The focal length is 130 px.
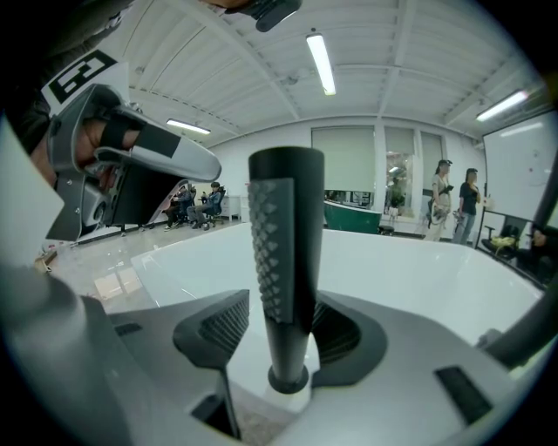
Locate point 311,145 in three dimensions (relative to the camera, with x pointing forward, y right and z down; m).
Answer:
(2.913, 0.764, -1.967)

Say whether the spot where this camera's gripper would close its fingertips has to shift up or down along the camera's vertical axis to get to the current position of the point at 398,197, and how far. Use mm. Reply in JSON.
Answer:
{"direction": "up", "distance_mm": 677}

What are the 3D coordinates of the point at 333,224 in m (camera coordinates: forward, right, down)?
(2.461, 1.028, -0.007)

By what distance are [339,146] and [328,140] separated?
1.024 feet

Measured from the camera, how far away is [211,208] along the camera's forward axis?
3142 mm

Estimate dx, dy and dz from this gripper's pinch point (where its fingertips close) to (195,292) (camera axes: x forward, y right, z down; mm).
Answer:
(141, -184, 99)

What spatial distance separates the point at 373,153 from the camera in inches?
94.94

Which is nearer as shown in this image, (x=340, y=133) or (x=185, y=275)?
(x=185, y=275)

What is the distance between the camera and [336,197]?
3.024 m

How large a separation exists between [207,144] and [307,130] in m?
3.469

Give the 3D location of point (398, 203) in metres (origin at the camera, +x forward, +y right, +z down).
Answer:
(2.396, 2.700, -0.488)

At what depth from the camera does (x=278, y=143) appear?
3.204m

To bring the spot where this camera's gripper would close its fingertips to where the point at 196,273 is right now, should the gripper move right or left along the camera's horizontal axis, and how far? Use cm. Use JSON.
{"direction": "left", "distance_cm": 22.0}

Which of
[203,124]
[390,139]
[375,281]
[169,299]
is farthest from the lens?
[203,124]

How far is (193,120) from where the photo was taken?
2.496 metres

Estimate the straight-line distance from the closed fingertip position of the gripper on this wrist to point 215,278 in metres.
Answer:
0.262

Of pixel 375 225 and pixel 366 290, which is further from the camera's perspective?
pixel 375 225

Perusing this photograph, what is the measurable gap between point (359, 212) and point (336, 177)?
3.885ft

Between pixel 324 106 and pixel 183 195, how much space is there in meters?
3.995

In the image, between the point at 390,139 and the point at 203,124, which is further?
the point at 203,124

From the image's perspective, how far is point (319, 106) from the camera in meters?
2.282

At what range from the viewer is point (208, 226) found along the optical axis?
2.904 meters

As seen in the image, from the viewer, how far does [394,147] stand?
2.135 m

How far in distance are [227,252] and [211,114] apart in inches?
145.39

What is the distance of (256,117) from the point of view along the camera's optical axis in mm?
2778

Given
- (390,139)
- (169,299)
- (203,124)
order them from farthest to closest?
1. (203,124)
2. (390,139)
3. (169,299)

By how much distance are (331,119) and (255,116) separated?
1.890m
